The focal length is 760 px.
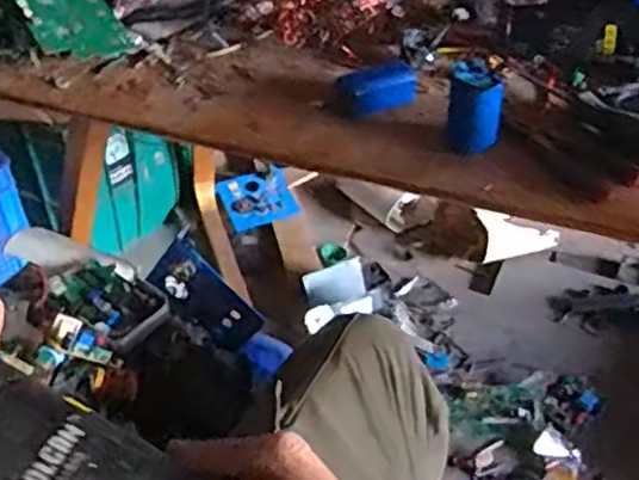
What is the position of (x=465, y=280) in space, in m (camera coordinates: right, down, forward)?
(0.317, 0.087, 1.656)

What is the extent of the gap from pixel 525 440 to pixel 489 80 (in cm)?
81.8

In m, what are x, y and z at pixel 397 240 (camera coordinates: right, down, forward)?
(0.182, 0.001, 1.782)

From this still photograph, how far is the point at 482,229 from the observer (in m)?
1.665

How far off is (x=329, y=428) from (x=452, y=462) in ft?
2.288

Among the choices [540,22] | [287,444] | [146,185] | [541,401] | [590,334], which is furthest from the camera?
[146,185]

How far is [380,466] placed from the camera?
0.634 metres

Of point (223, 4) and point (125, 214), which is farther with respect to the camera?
point (125, 214)

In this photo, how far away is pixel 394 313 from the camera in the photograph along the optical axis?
60.43 inches

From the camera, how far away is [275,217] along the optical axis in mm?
1793

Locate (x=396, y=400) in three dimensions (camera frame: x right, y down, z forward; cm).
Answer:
(7.1, 14.9, 70.9)

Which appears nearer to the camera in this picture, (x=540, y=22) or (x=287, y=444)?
(x=287, y=444)

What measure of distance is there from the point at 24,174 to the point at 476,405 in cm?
101.1

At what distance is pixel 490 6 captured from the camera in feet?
2.798

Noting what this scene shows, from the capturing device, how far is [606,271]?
1670mm

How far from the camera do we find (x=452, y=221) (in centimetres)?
169.4

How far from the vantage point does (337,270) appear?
151.7cm

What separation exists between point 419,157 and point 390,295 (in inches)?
35.80

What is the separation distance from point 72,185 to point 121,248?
0.583 metres

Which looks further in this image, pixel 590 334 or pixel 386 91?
pixel 590 334

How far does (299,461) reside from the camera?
0.255 m

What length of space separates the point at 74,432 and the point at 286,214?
60.82 inches

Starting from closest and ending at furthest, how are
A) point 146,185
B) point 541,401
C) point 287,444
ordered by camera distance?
point 287,444, point 541,401, point 146,185
